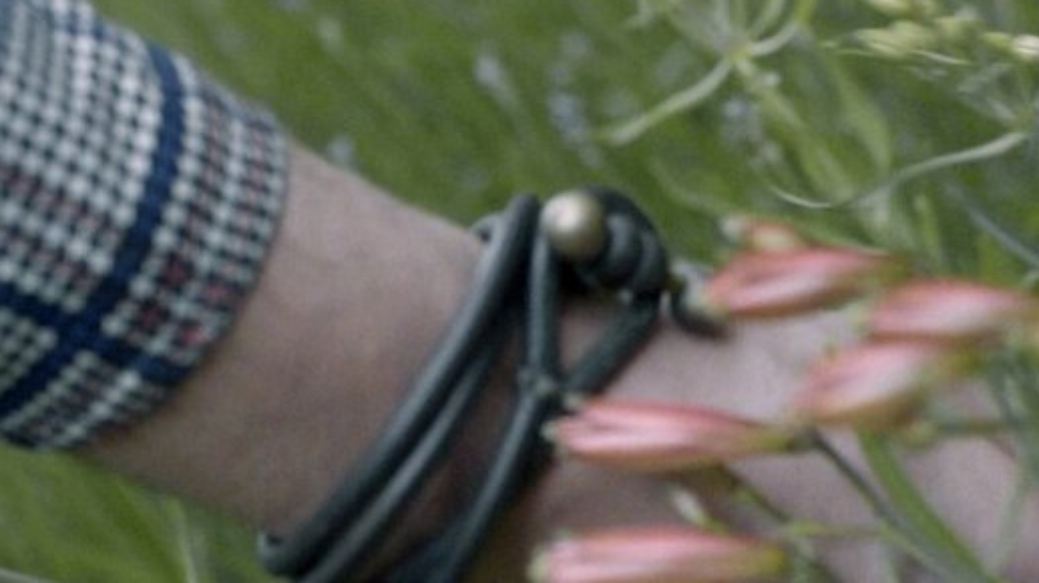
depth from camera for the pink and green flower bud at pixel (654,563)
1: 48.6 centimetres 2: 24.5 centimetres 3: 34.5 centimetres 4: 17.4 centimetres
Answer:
1: 48.6 centimetres
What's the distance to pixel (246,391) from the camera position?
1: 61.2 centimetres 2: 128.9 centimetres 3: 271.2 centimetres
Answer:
1: 61.2 centimetres
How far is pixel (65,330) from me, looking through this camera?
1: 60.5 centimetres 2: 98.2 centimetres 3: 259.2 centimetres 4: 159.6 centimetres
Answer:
1: 60.5 centimetres
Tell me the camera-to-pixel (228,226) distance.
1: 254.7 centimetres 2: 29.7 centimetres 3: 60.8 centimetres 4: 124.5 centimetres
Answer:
3: 60.8 centimetres
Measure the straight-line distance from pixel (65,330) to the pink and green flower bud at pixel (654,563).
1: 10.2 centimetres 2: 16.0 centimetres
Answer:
2: 16.0 centimetres
